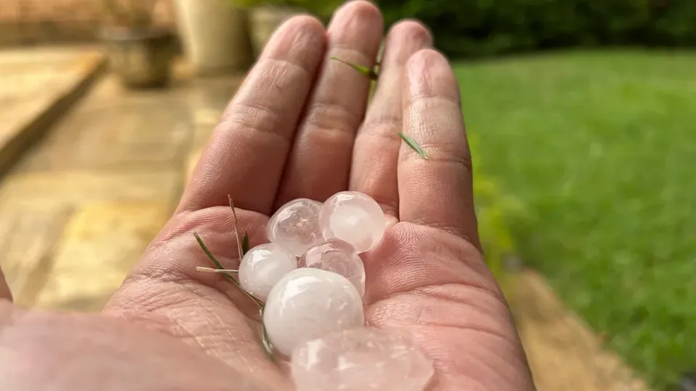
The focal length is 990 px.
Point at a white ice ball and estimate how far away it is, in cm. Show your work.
Location: (310, 308)
Endpoints: (263, 324), (357, 292)
Span in the image = √((357 - 263)² + (324 - 292)²) = 99 px
True span ≈ 2.4 cm
Distance = focal length × true span / span in the image = 990 × 2.4 / 99 = 24.0 cm
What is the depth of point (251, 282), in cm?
25.5
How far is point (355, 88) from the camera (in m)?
0.317
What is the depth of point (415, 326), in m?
0.248
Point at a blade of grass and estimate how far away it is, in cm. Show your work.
Location: (226, 275)
Endpoints: (193, 232), (262, 309)
Span in the image = √((262 - 193)² + (309 - 232)²) = 103 px
True span ≈ 2.7 cm
Distance = focal length × true span / span in the image = 990 × 2.7 / 103 = 26.0 cm
